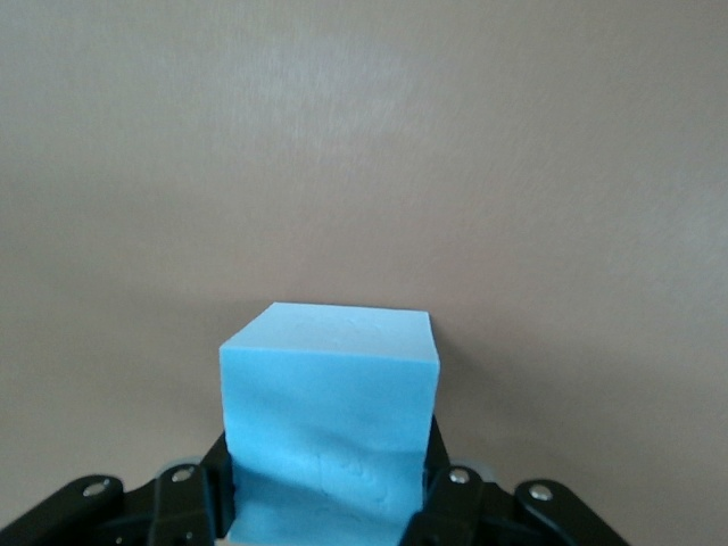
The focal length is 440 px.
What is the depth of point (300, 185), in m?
0.169
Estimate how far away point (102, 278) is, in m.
0.178
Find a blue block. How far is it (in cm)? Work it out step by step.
Pixel: (330, 386)
Edge pixels: (224, 424), (429, 424)
Span in pixels = 429 − 224 = 205 px
True span ≈ 5.8 cm
Distance = focal length × true span ÷ span in pixels = 440 × 5.8 ÷ 205 = 12.4 cm
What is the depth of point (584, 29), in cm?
15.6
